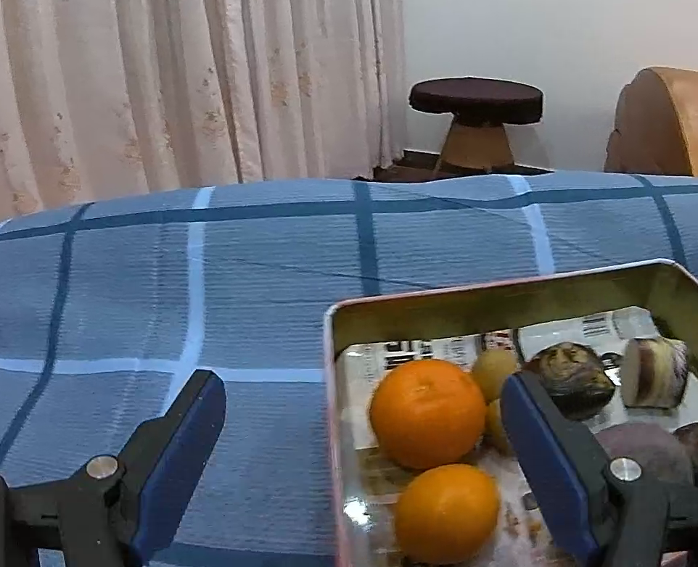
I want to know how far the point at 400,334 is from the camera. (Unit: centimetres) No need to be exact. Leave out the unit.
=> 22
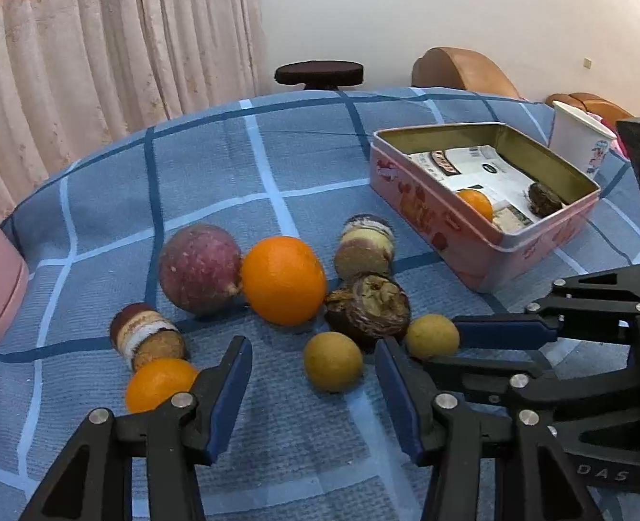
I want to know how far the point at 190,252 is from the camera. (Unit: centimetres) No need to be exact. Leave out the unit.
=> 14
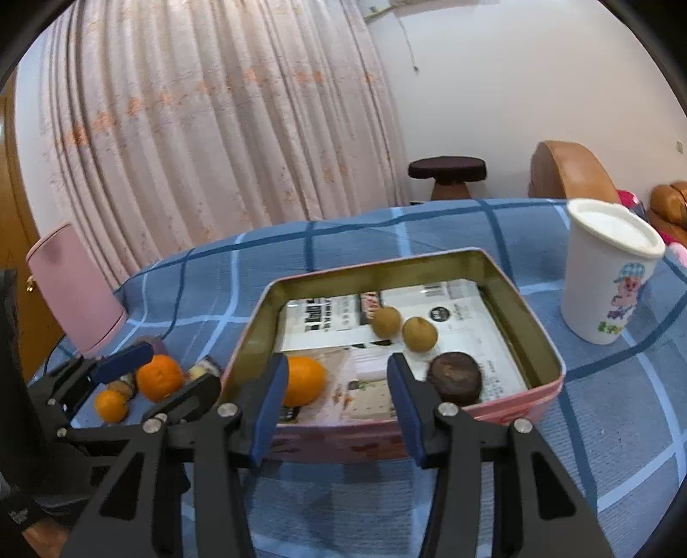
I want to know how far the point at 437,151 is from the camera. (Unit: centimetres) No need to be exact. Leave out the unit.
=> 201
